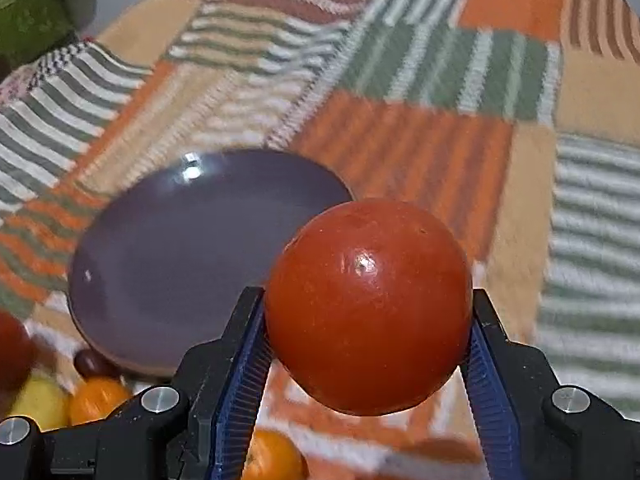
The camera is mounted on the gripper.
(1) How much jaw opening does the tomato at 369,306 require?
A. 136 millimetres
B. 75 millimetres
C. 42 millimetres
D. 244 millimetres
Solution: C.
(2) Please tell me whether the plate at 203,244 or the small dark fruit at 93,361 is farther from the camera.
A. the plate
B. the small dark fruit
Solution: A.
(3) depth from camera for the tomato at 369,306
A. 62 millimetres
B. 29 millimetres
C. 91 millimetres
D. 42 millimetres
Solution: C.
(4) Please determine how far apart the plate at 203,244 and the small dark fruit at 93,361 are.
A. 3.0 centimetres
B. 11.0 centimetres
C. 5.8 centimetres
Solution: B.
